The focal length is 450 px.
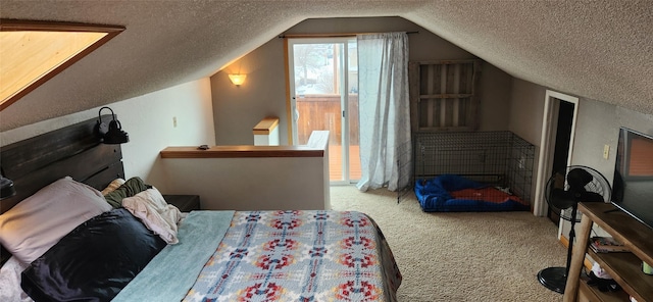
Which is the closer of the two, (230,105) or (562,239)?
(562,239)

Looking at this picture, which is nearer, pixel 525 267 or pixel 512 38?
pixel 512 38

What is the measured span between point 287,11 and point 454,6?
1.09 m

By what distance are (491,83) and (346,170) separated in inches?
82.4

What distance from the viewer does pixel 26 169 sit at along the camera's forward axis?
2.32 metres

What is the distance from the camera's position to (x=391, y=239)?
4273mm

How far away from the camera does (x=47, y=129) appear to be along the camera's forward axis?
256 centimetres

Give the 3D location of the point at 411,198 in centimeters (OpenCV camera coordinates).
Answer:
(101, 57, 535)

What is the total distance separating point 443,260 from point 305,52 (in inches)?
118

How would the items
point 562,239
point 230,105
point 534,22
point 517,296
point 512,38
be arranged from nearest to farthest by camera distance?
point 534,22
point 512,38
point 517,296
point 562,239
point 230,105

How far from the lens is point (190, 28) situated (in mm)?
2232

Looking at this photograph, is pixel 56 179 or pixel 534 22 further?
pixel 56 179

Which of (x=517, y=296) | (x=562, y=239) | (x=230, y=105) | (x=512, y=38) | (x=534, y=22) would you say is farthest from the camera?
(x=230, y=105)

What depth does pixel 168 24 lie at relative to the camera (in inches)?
77.7

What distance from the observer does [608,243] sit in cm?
288

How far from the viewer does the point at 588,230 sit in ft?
9.51

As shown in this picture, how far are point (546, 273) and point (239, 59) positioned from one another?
4.02 metres

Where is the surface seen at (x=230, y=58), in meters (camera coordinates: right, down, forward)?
(-0.98, -0.94, 4.55)

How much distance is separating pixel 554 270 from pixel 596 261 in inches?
35.2

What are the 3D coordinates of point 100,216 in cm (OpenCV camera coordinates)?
(-124, 36, 246)

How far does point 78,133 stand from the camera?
9.16 feet

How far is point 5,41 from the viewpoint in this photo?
63.7 inches

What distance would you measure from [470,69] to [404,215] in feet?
6.57
